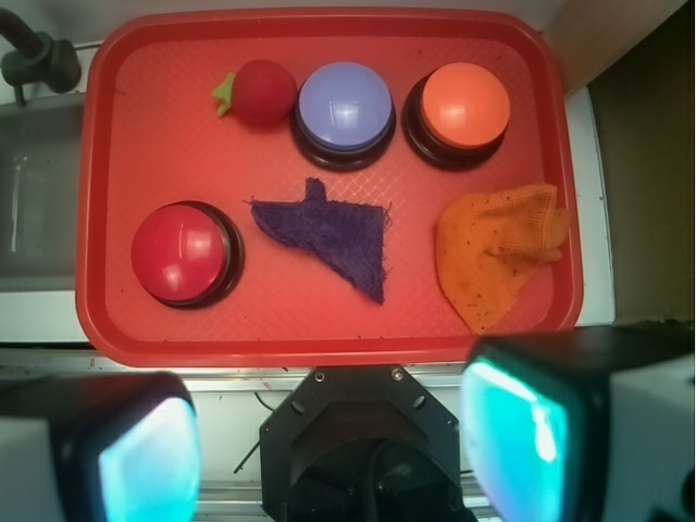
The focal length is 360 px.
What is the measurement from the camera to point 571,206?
0.280 metres

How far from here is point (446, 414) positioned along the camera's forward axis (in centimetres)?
27.1

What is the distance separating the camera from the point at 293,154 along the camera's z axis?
297 mm

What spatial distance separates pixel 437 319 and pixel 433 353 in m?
0.029

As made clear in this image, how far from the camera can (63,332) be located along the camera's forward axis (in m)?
0.291

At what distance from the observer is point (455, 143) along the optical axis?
26.6cm

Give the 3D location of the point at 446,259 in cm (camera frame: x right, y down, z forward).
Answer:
(9.0, -0.5, 27.8)

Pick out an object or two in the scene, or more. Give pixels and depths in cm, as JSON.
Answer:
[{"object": "purple cloth", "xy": [332, 234], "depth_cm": 26.9}]

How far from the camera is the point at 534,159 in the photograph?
0.977 feet

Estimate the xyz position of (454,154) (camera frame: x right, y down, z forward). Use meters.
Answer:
(0.097, -0.087, 0.278)

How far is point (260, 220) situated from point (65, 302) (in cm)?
19.1

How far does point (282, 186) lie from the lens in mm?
295

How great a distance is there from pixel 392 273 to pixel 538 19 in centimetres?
25.8

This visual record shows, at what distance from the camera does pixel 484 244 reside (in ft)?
0.869

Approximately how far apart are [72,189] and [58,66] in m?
0.118
